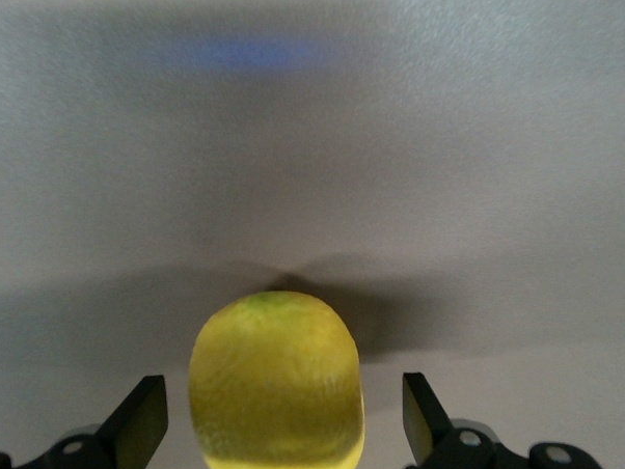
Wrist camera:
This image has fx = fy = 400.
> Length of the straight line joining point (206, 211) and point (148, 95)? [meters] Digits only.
0.044
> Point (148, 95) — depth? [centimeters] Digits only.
13.3
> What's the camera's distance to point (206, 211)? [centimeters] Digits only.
15.0
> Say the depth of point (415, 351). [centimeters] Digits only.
17.5
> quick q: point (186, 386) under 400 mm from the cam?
yes
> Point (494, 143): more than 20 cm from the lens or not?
no
